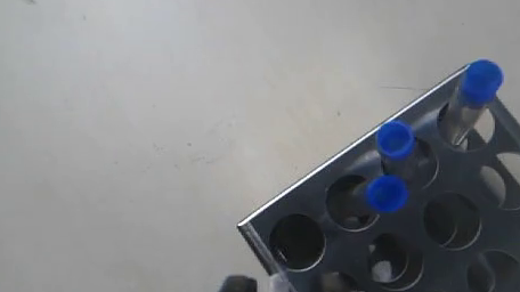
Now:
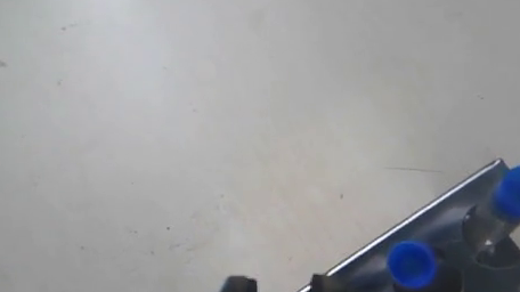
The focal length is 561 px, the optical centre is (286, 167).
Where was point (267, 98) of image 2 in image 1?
[271, 27]
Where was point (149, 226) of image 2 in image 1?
[172, 142]
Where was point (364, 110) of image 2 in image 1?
[358, 36]
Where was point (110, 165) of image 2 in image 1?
[134, 91]
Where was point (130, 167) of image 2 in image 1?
[152, 91]
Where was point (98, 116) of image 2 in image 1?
[121, 47]
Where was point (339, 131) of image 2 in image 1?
[336, 55]
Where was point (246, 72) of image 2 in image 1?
[252, 4]
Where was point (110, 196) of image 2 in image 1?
[135, 118]
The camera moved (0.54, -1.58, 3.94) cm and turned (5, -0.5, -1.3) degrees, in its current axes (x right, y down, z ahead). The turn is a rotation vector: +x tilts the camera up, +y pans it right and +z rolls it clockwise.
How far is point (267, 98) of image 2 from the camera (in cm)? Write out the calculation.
Same point in image 1: (271, 27)
Lens distortion: small
Without the rotation = (271, 27) rotated by (-5, 0.5, 1.3) degrees = (279, 78)
Parallax in y = 78 - 98 = -20 px
Pixels from centre = 78 - 167 = -89 px
Depth = (focal length * move down - pixels from centre * move ahead) / parallax = (561 * (-1.58) - (-89) * 3.94) / (-20) = (-886.38 - (-350.66)) / (-20) = -535.72 / (-20) = 26.8 cm
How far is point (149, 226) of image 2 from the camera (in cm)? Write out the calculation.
Same point in image 1: (172, 142)
Lens distortion: small
Without the rotation = (172, 142) rotated by (-5, 0.5, 1.3) degrees = (177, 188)
Parallax in y = 188 - 226 = -38 px
Pixels from centre = 188 - 167 = 21 px
Depth = (focal length * move down - pixels from centre * move ahead) / parallax = (561 * (-1.58) - 21 * 3.94) / (-38) = (-886.38 - 82.74) / (-38) = -969.12 / (-38) = 25.5 cm
